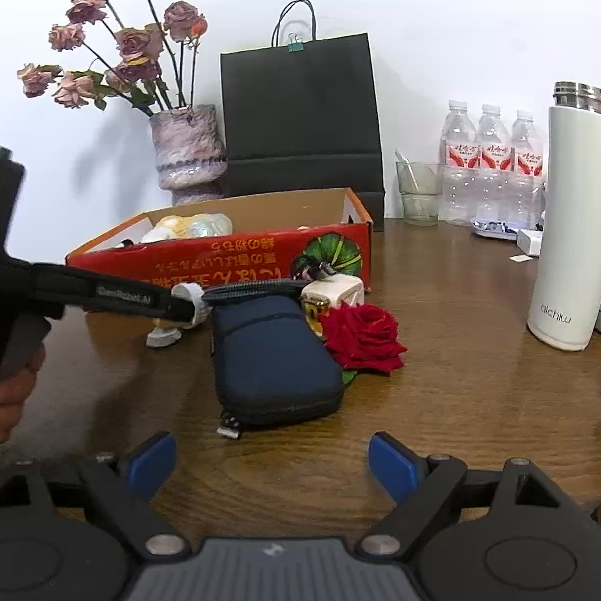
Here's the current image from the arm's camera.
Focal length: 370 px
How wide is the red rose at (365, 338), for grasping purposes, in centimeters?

5.1 centimeters.

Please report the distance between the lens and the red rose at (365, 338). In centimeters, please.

22.6 centimeters.

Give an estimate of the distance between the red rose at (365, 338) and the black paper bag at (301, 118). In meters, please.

0.435 meters.

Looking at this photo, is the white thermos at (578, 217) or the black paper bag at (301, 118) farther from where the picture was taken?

The black paper bag.

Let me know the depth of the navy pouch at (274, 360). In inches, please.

8.2 inches.

